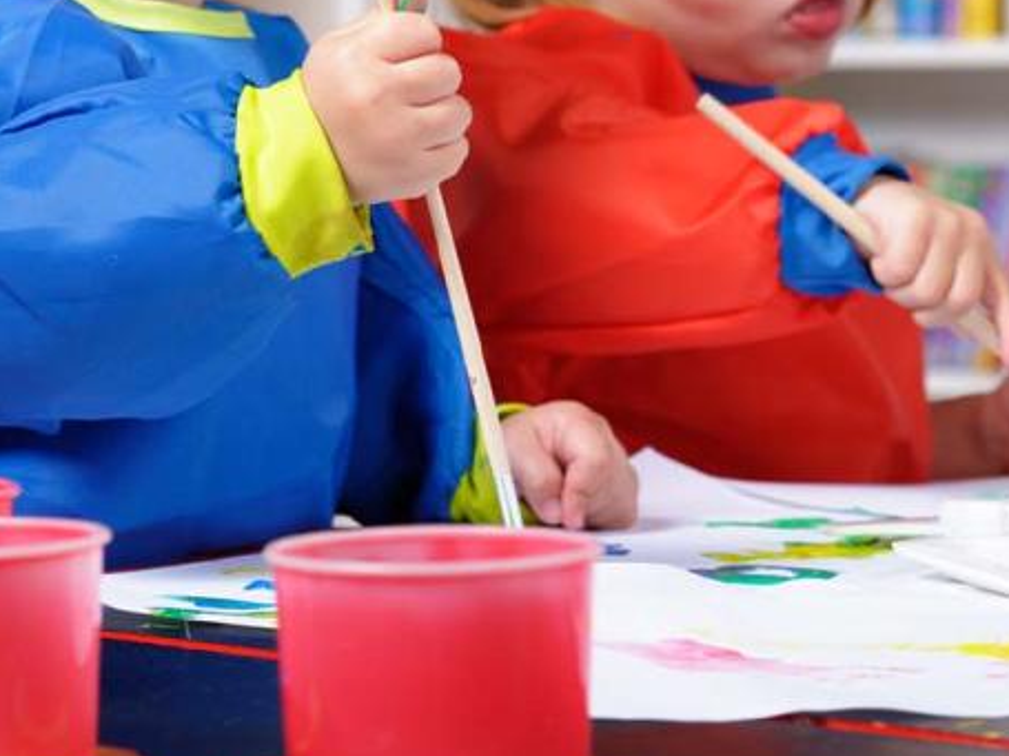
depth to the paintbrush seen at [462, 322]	1.55 m
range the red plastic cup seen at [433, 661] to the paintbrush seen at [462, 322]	0.28 m
